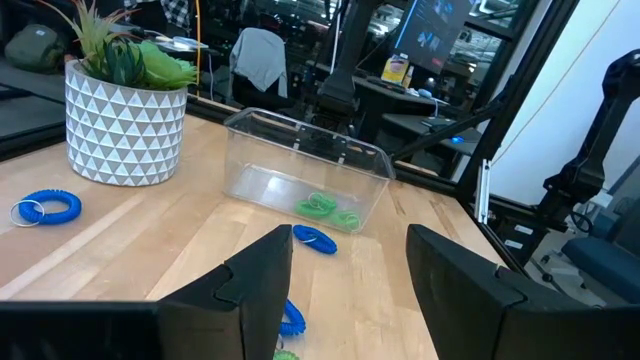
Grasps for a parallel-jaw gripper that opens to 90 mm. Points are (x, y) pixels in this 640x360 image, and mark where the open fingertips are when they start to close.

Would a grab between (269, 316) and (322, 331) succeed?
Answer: Yes

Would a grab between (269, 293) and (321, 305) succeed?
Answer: No

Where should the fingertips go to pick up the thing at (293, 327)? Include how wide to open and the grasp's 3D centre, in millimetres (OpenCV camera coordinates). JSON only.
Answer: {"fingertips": [[277, 319], [314, 331]], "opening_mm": 35, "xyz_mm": [-24, 127, 289]}

